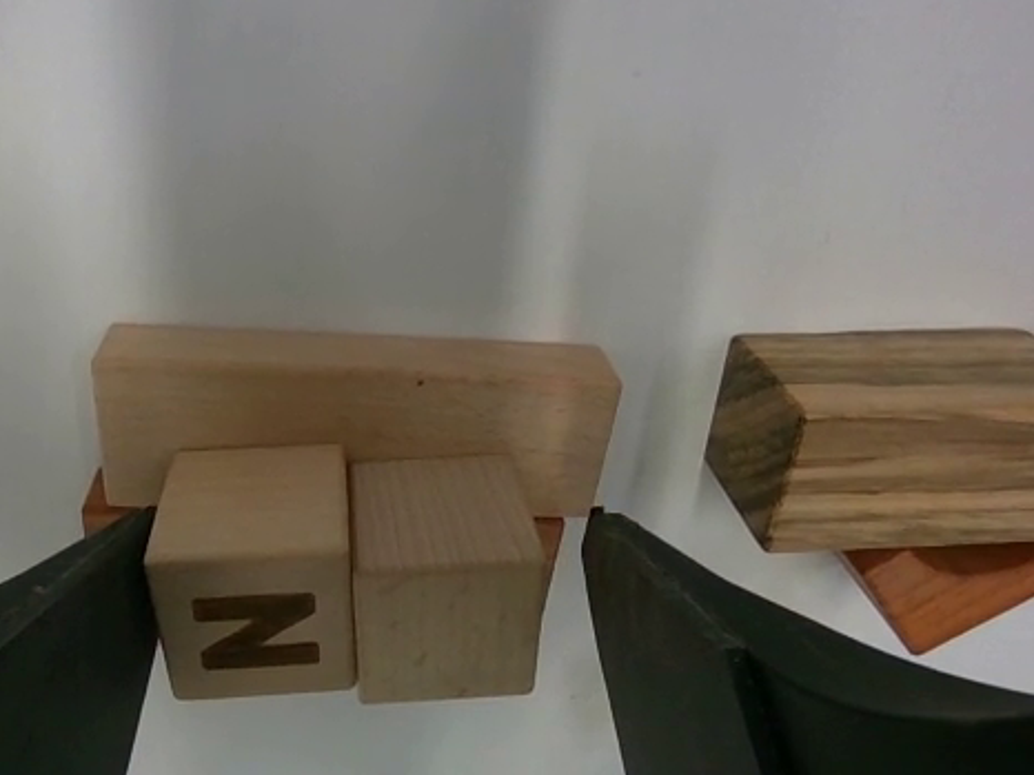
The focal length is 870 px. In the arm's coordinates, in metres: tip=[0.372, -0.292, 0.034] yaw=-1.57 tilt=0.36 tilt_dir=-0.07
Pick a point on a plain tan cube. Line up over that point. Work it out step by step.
Plain tan cube: at (449, 576)
Where the gripper would land: (372, 533)
Gap right in the image: about 0.012 m
Gap up in the image: about 0.006 m (measured parallel to the ground, though from here the point appears below the landing spot)
Image right, in the arm's axes = (cos(yaw), sin(yaw)) = (cos(-1.57), sin(-1.57)) = (0.001, -1.000)
Image up, in the arm's axes = (-sin(yaw), cos(yaw)) = (1.000, 0.001)
Move = gap right * image right + gap up * image up = 0.012 * (0.001, -1.000) + 0.006 * (1.000, 0.001) = (0.006, -0.012) m
Target = tip + move = (0.372, -0.292) + (0.006, -0.012) = (0.378, -0.304) m
Length of the move = sqrt(0.006^2 + (-0.012)^2) = 0.013 m
Lined up already (within 0.02 m)? 0.013 < 0.02, so yes
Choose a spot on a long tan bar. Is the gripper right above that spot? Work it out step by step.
Long tan bar: at (356, 394)
Where the gripper would land: (372, 533)
Gap right in the image: about -0.002 m
Gap up in the image: about 0.022 m
Image right, in the arm's axes = (cos(yaw), sin(yaw)) = (cos(-1.57), sin(-1.57)) = (0.001, -1.000)
Image up, in the arm's axes = (-sin(yaw), cos(yaw)) = (1.000, 0.001)
Move = gap right * image right + gap up * image up = -0.002 * (0.001, -1.000) + 0.022 * (1.000, 0.001) = (0.022, 0.002) m
Target = tip + move = (0.372, -0.292) + (0.022, 0.002) = (0.394, -0.290) m
Length of the move = sqrt(0.022^2 + 0.002^2) = 0.022 m
Lined up (within 0.02 m)? 0.022 >= 0.02, so no
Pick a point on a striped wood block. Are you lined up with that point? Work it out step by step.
Striped wood block: at (915, 436)
Where the gripper would land: (372, 533)
Gap right in the image: about 0.090 m
Gap up in the image: about 0.018 m
Image right, in the arm's axes = (cos(yaw), sin(yaw)) = (cos(-1.57), sin(-1.57)) = (0.001, -1.000)
Image up, in the arm's axes = (-sin(yaw), cos(yaw)) = (1.000, 0.001)
Move = gap right * image right + gap up * image up = 0.090 * (0.001, -1.000) + 0.018 * (1.000, 0.001) = (0.018, -0.090) m
Target = tip + move = (0.372, -0.292) + (0.018, -0.090) = (0.390, -0.382) m
Length of the move = sqrt(0.018^2 + (-0.090)^2) = 0.092 m
Lined up (within 0.02 m)? 0.092 >= 0.02, so no
